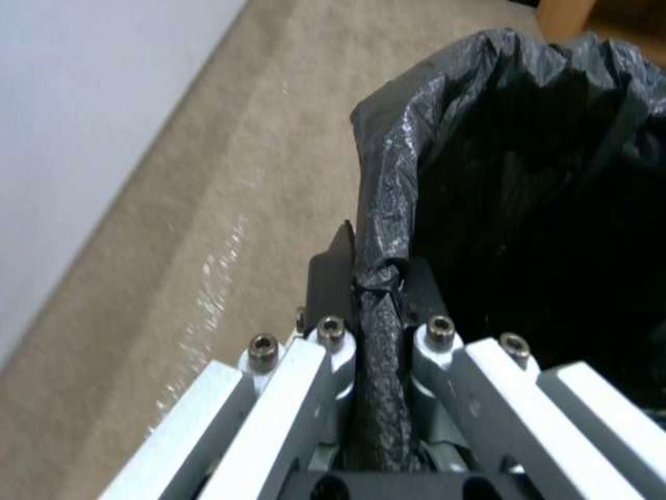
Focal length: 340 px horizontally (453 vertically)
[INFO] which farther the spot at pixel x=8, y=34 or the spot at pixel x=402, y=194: spot at pixel x=8, y=34
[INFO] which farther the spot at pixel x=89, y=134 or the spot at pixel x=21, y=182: spot at pixel x=89, y=134
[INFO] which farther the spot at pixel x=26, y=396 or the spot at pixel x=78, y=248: spot at pixel x=78, y=248
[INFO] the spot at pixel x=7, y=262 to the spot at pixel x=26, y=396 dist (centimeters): 14.5
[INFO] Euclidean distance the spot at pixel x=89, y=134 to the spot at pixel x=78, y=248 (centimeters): 14.4
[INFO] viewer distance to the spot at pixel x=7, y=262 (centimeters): 44.6
